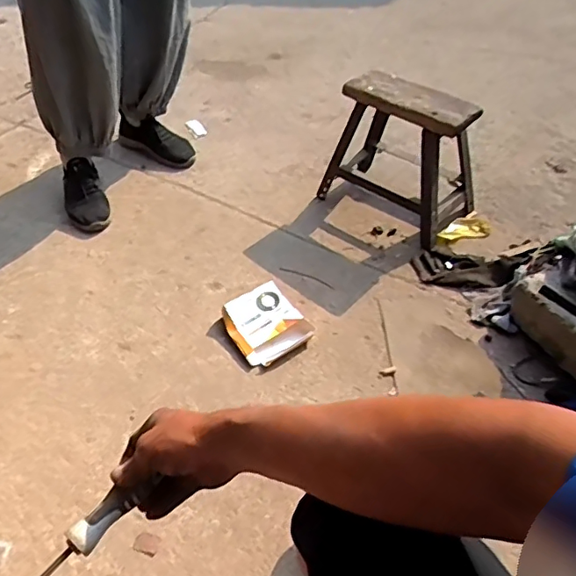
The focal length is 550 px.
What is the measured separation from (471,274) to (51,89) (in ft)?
2.905

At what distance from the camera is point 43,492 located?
79.2cm

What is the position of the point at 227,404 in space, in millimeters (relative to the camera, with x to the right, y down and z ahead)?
(-99, 191, 905)

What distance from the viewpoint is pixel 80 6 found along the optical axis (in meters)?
0.947

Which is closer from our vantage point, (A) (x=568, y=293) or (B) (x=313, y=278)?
(A) (x=568, y=293)

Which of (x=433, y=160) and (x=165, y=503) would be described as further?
(x=433, y=160)

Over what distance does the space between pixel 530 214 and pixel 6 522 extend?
1099mm

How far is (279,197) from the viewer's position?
126.9 cm

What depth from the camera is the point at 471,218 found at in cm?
118.7

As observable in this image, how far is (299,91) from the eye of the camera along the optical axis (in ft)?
4.890

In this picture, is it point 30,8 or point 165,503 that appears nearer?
point 165,503

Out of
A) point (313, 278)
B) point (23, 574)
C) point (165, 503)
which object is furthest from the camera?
point (313, 278)

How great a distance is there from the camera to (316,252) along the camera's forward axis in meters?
1.131

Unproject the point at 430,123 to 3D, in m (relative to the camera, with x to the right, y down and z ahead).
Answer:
(0.250, -0.289, 0.968)

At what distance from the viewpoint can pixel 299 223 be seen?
120.1 cm

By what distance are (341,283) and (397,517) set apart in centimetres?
73.9

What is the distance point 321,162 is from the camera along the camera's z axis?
1323 millimetres

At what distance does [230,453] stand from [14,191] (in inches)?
40.83

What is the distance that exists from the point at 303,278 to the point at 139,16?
61.8 cm

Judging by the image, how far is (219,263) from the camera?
44.62 inches

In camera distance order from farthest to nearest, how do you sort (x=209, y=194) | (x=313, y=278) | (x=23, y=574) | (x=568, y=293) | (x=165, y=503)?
(x=209, y=194), (x=313, y=278), (x=568, y=293), (x=23, y=574), (x=165, y=503)

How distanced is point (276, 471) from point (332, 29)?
4.876 ft

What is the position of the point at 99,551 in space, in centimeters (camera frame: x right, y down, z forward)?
(-25.1, 35.2, 73.6)
